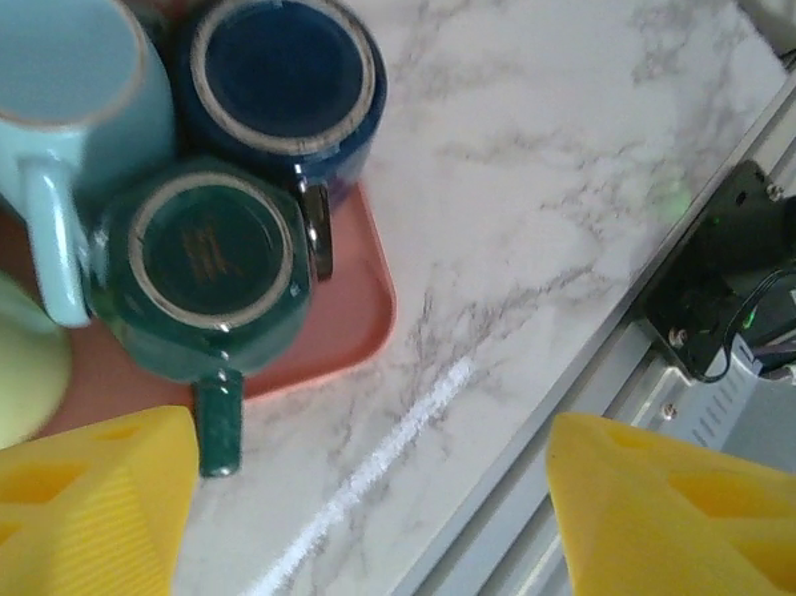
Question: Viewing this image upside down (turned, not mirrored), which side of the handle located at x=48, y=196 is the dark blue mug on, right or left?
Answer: Left

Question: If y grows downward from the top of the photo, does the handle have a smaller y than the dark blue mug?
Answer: No

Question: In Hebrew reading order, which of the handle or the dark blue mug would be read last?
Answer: The handle

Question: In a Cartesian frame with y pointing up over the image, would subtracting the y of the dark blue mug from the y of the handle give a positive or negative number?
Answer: Negative

